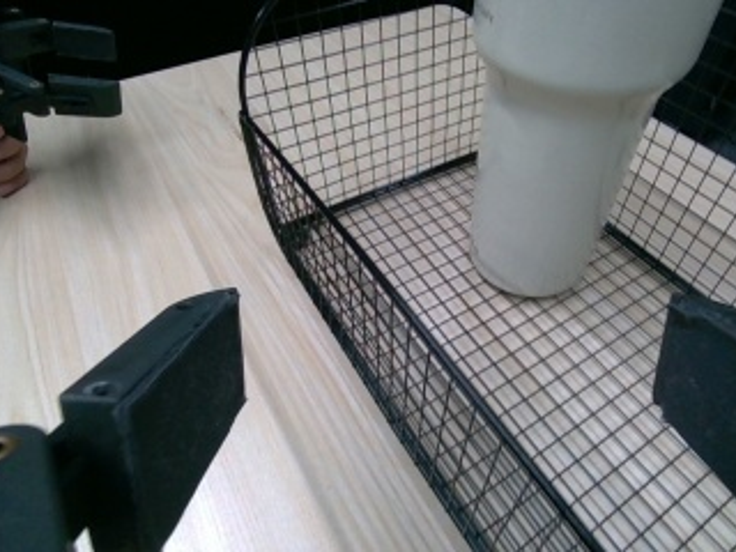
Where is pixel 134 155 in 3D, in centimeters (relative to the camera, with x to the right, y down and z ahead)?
(-20.0, -10.4, 44.2)

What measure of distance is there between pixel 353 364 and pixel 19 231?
276 mm

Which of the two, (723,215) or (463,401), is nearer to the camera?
(463,401)

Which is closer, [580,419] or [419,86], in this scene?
[580,419]

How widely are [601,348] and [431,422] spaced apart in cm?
11.0

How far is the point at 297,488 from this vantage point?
0.803 feet

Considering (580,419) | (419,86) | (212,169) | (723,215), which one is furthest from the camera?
(419,86)

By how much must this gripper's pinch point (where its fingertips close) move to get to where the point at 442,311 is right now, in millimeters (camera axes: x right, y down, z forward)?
(31, 16, 197)

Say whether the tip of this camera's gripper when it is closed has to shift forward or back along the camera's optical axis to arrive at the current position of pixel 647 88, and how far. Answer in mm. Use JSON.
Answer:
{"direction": "forward", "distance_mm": 78}

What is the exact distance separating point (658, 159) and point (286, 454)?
1.201ft

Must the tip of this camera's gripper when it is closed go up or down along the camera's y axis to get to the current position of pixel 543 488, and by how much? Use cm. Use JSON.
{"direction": "down", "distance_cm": 5.4}

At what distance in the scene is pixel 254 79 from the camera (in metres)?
0.530

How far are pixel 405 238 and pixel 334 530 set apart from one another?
0.640 feet

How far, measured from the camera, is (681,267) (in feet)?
1.058

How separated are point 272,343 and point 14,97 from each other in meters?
0.225

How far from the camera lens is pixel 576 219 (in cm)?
25.5

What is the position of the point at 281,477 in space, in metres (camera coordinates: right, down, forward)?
(-0.042, 0.099, 0.249)

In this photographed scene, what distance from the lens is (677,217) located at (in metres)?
0.354

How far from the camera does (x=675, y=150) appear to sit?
40.7 cm

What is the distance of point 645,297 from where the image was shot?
30.7cm

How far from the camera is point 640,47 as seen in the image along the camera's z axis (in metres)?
0.176

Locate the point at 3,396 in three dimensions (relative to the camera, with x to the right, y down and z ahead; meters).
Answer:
(-0.201, 0.067, 0.288)

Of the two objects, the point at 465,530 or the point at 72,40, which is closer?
the point at 465,530

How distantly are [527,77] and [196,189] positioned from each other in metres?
0.289

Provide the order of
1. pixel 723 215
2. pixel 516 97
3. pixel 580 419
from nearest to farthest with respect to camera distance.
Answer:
1. pixel 516 97
2. pixel 580 419
3. pixel 723 215

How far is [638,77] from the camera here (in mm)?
184

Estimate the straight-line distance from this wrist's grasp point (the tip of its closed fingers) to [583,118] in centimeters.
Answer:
14.0
